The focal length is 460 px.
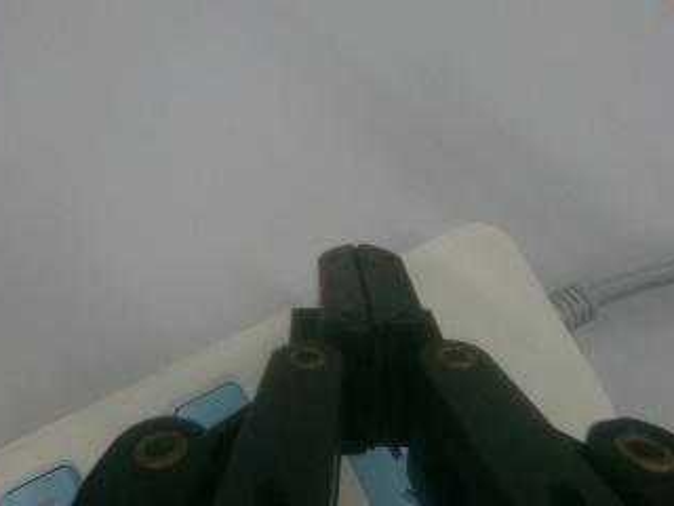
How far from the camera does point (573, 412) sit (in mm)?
122

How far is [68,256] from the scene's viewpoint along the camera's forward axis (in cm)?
14.5

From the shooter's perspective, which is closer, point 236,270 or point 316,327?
point 316,327

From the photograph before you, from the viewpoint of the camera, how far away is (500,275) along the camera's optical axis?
5.13 inches

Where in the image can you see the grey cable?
(653, 281)

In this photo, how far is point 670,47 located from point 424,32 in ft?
0.348

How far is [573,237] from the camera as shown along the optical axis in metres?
0.170

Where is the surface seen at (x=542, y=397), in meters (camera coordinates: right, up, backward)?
(0.053, -0.038, -0.122)

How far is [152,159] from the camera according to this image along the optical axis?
0.158 meters

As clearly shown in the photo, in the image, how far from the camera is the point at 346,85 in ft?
0.574

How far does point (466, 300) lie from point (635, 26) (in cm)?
16.0

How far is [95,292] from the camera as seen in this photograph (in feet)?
0.472

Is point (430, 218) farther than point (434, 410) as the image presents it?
Yes

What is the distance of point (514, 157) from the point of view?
0.577 ft

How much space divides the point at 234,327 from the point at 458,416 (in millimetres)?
100

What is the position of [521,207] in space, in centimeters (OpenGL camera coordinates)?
(6.7, 1.7, -17.1)

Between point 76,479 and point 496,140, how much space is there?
171mm

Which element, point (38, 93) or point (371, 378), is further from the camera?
point (38, 93)
